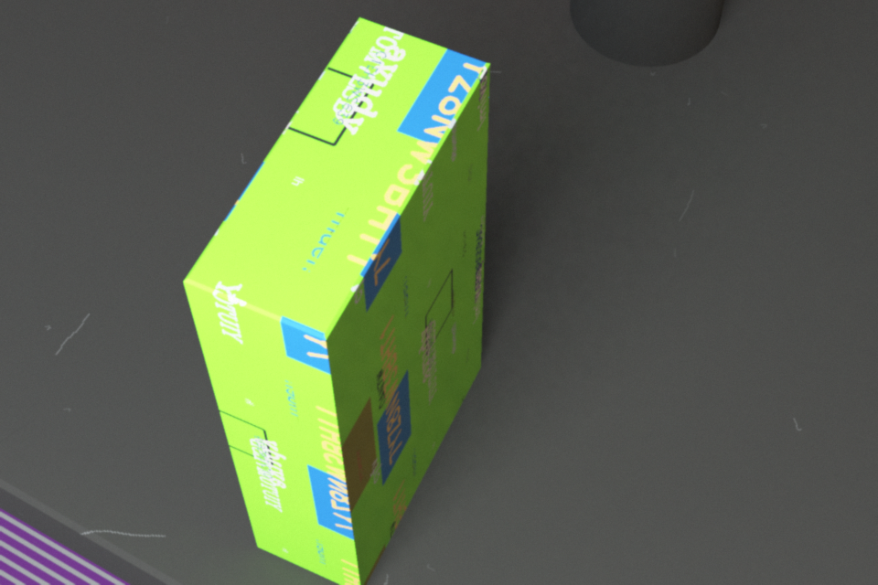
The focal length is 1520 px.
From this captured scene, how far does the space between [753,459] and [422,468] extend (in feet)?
0.357

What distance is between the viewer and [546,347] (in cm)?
52.4

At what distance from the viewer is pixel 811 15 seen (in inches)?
23.74

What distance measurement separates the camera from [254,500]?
45.1 centimetres

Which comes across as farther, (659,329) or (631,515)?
(659,329)

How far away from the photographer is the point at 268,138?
1.879 feet

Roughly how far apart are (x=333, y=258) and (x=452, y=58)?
0.218 feet

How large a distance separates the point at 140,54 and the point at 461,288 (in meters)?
0.213

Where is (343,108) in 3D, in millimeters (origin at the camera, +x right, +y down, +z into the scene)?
(-24, -46, 377)

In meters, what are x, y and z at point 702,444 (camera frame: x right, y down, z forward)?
(0.087, 0.050, 0.503)

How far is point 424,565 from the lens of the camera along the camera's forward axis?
1.581 ft

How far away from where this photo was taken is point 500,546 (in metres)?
0.485

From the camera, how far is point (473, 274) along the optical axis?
0.456 metres

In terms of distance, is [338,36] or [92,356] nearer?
[92,356]

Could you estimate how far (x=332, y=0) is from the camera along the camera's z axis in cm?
61.0

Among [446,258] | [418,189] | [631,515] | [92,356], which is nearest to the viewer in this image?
[418,189]

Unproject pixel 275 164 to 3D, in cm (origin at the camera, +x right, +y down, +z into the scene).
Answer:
(-3.9, -3.1, 36.8)

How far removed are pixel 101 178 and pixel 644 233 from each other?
200mm

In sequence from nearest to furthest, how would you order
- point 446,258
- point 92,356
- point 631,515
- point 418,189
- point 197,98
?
point 418,189 < point 446,258 < point 631,515 < point 92,356 < point 197,98

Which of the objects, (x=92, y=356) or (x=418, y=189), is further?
(x=92, y=356)

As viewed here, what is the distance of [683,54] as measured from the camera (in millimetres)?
588

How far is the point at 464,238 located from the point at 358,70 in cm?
6.6

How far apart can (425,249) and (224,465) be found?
0.470ft
